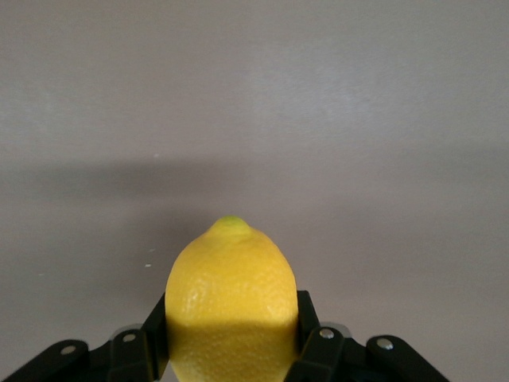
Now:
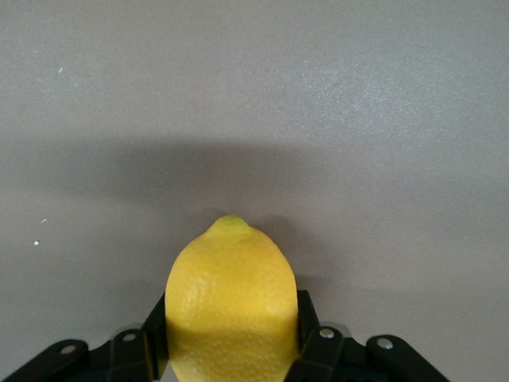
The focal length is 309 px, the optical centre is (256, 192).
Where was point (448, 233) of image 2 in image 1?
[401, 216]
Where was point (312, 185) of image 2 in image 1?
[319, 200]
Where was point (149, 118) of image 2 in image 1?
[216, 176]
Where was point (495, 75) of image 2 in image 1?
[410, 125]
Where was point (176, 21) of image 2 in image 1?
[227, 117]
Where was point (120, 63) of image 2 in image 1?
[194, 145]
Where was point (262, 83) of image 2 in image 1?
[282, 146]
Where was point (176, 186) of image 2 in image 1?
[237, 214]
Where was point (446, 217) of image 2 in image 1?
[398, 207]
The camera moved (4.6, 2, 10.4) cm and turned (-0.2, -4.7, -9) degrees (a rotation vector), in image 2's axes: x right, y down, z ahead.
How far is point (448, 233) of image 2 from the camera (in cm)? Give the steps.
In image 1: (401, 216)
Lens distortion: small
Corrected for the turn = (401, 216) rotated by (0.2, 4.7, 9) degrees = (427, 241)
Disparity in x = 427 - 448 = -21 px
Pixels from centre = 427 - 256 = 171 px
Depth = (focal length * move right - pixels from centre * move ahead) / disparity = (309 * 4.6 - 171 * 10.4) / (-21) = (1421.4 - 1778.4) / (-21) = -357 / (-21) = 17.0 cm
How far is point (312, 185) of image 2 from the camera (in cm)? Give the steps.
In image 1: (319, 200)
Lens distortion: small
Corrected for the turn = (319, 200) rotated by (0.2, 4.7, 9) degrees = (344, 211)
Disparity in x = 344 - 312 = 32 px
Pixels from centre = 344 - 256 = 88 px
Depth = (focal length * move right - pixels from centre * move ahead) / disparity = (309 * 4.6 - 88 * 10.4) / 32 = (1421.4 - 915.2) / 32 = 506.2 / 32 = 15.8 cm
